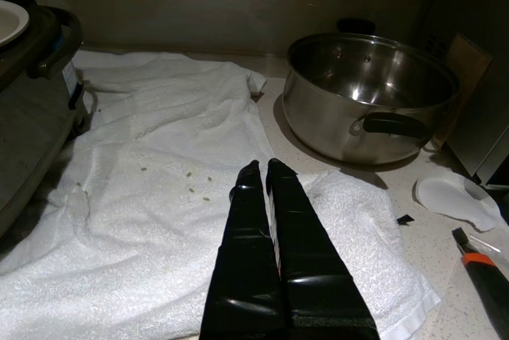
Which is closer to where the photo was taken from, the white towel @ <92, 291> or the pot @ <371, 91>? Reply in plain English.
Depth-wise, of the white towel @ <92, 291> and the pot @ <371, 91>, the nearer is the white towel.
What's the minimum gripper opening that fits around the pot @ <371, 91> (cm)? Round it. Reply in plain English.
The real width of the pot @ <371, 91> is roughly 21 cm.
